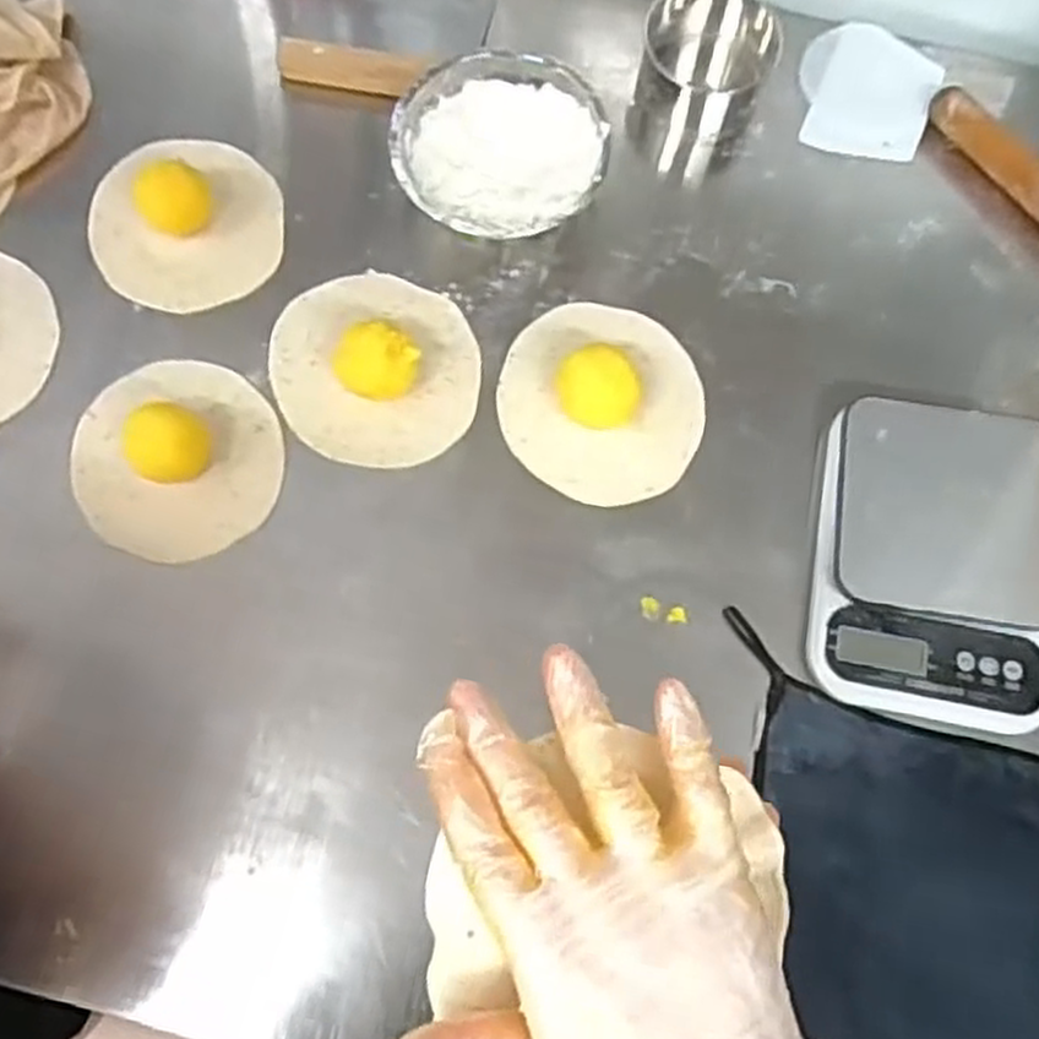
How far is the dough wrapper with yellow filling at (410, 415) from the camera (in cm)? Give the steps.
Opposite edges: (268, 370), (481, 370)
Real size ≈ 14.1 cm
Apparent size = 481 - 268 = 213 px
Focal length ≈ 950 px
Distance from the camera = focal length × real size / apparent size = 950 × 14.1 / 213 = 62.9 cm
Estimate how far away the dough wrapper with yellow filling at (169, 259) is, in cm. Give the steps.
Opposite edges: (86, 227), (284, 226)
Real size ≈ 13.6 cm
Apparent size = √((284 - 86)² + (227 - 226)²) = 198 px
Distance from the camera = focal length × real size / apparent size = 950 × 13.6 / 198 = 65.3 cm
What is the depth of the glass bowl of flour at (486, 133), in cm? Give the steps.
Opposite edges: (388, 144), (610, 144)
Real size ≈ 15.5 cm
Apparent size = 610 - 388 = 222 px
Distance from the camera = focal length × real size / apparent size = 950 × 15.5 / 222 = 66.3 cm
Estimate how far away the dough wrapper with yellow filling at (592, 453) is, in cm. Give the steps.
Opposite edges: (496, 405), (704, 405)
Real size ≈ 13.7 cm
Apparent size = 704 - 496 = 208 px
Distance from the camera = focal length × real size / apparent size = 950 × 13.7 / 208 = 62.6 cm
